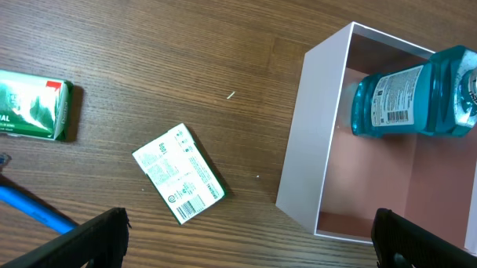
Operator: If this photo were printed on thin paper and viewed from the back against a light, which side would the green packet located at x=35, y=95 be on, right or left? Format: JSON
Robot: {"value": "right"}
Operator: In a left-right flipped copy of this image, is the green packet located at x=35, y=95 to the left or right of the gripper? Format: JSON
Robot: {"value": "right"}
